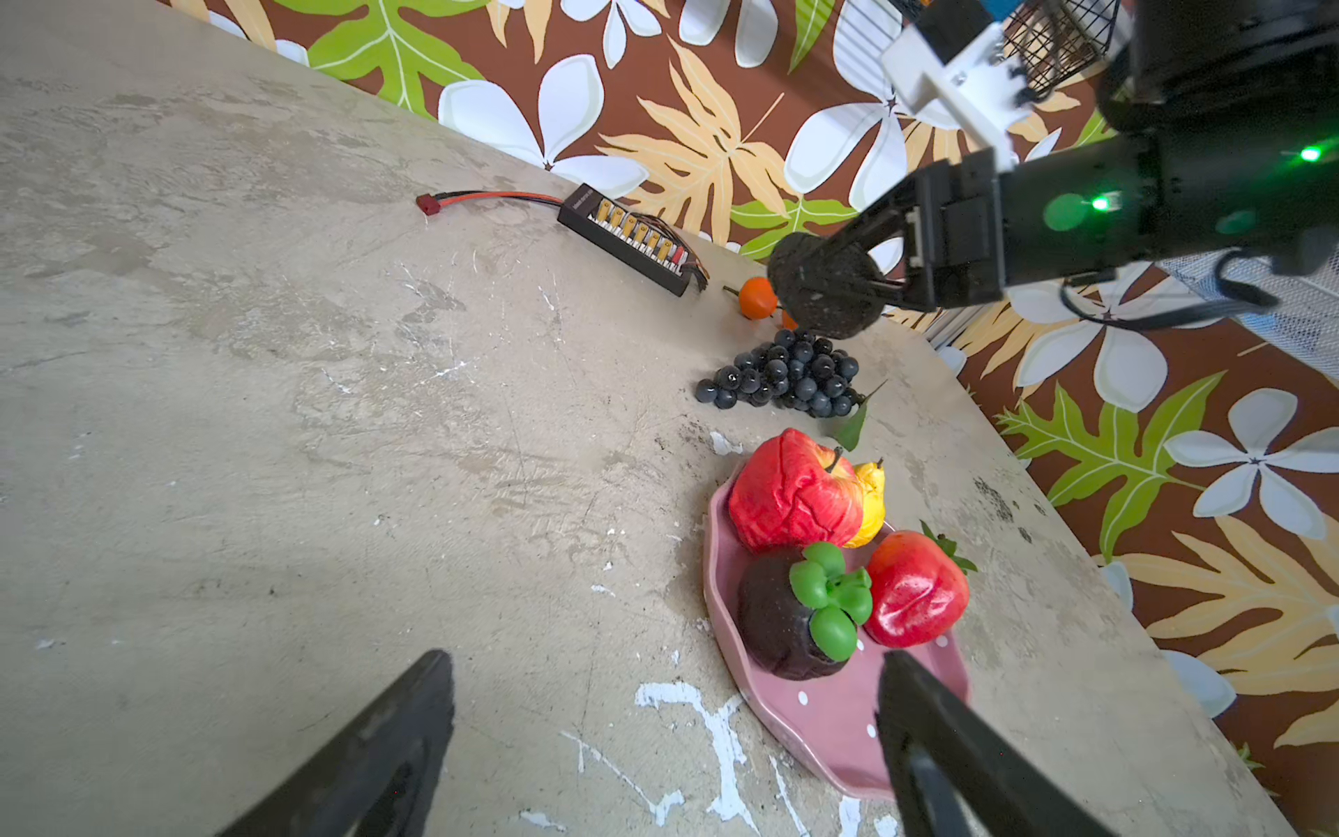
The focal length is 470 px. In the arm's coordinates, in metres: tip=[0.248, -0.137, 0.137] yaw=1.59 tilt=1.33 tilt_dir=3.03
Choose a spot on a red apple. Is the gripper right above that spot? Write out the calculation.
Red apple: pixel (797, 503)
Where the gripper would land: (499, 805)
Error right in the picture ≈ 0.113 m
Error up in the picture ≈ 0.122 m
Picture right, in the arm's axes = (cos(yaw), sin(yaw)) = (cos(1.59), sin(1.59)) = (-0.019, 1.000)
Picture up, in the arm's axes = (-sin(yaw), cos(yaw)) = (-1.000, -0.019)
Move = error right · picture right + error up · picture up = 0.113 · (-0.019, 1.000) + 0.122 · (-1.000, -0.019) = (-0.124, 0.111) m
Goal = tip + move = (0.248, -0.137) + (-0.124, 0.111) = (0.124, -0.026) m
Distance to move = √((-0.124)² + 0.111²) = 0.166 m
Lined up (within 0.02 m)? 0.166 ≥ 0.02, so no
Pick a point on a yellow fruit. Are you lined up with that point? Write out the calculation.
Yellow fruit: pixel (876, 510)
Where the gripper would land: (499, 805)
Error right in the picture ≈ 0.196 m
Error up in the picture ≈ 0.152 m
Picture right, in the arm's axes = (cos(yaw), sin(yaw)) = (cos(1.59), sin(1.59)) = (-0.019, 1.000)
Picture up, in the arm's axes = (-sin(yaw), cos(yaw)) = (-1.000, -0.019)
Move = error right · picture right + error up · picture up = 0.196 · (-0.019, 1.000) + 0.152 · (-1.000, -0.019) = (-0.156, 0.193) m
Goal = tip + move = (0.248, -0.137) + (-0.156, 0.193) = (0.092, 0.056) m
Distance to move = √((-0.156)² + 0.193²) = 0.248 m
Lined up (within 0.02 m)? 0.248 ≥ 0.02, so no
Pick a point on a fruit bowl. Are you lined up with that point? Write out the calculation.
Fruit bowl: pixel (816, 713)
Where the gripper would land: (499, 805)
Error right in the picture ≈ 0.152 m
Error up in the picture ≈ 0.046 m
Picture right, in the arm's axes = (cos(yaw), sin(yaw)) = (cos(1.59), sin(1.59)) = (-0.019, 1.000)
Picture up, in the arm's axes = (-sin(yaw), cos(yaw)) = (-1.000, -0.019)
Move = error right · picture right + error up · picture up = 0.152 · (-0.019, 1.000) + 0.046 · (-1.000, -0.019) = (-0.049, 0.151) m
Goal = tip + move = (0.248, -0.137) + (-0.049, 0.151) = (0.199, 0.014) m
Distance to move = √((-0.049)² + 0.151²) = 0.159 m
Lined up (within 0.02 m)? 0.159 ≥ 0.02, so no
